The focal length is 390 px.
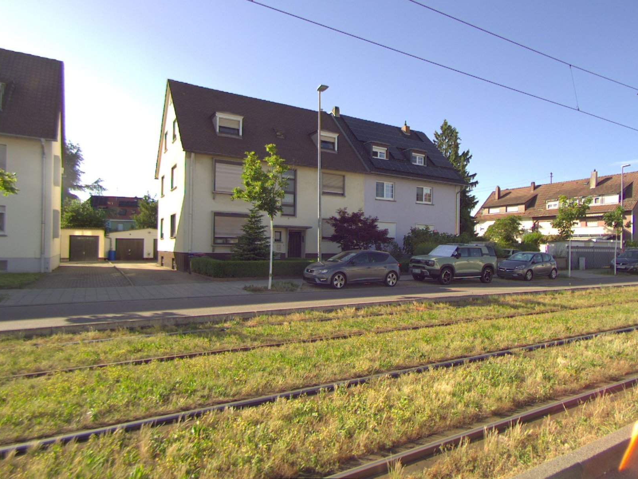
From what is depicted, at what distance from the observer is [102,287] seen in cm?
1315

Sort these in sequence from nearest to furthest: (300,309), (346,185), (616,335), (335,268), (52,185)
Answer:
1. (616,335)
2. (300,309)
3. (335,268)
4. (52,185)
5. (346,185)

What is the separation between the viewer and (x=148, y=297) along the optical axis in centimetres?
1114

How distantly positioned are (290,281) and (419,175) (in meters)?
18.1

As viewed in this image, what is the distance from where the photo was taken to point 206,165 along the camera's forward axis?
2211 cm

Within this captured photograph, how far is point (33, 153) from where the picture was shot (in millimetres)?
18132

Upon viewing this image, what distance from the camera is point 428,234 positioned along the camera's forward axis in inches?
891

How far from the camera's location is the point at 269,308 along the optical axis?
860cm

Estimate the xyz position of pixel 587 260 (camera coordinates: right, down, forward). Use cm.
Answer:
(2175, 159, 3193)

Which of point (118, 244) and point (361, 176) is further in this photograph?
point (118, 244)

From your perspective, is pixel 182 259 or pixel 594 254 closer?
pixel 182 259

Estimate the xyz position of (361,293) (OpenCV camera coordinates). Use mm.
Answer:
(1336, 1641, 12269)

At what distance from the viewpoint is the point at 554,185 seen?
61.9 meters

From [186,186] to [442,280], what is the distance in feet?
46.5

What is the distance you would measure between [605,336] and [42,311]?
36.0 ft

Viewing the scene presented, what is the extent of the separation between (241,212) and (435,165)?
18.3 m

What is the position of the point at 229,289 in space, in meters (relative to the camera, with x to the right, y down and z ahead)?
(-3.00, 1.61, 13.07)

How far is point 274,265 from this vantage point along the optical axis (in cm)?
1759

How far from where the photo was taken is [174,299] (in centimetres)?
1091

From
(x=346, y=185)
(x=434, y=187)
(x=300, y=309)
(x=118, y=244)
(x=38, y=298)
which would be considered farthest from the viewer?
(x=118, y=244)

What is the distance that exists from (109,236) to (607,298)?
3732 centimetres

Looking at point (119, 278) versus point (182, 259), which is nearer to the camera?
point (119, 278)

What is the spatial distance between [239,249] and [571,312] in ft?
47.2
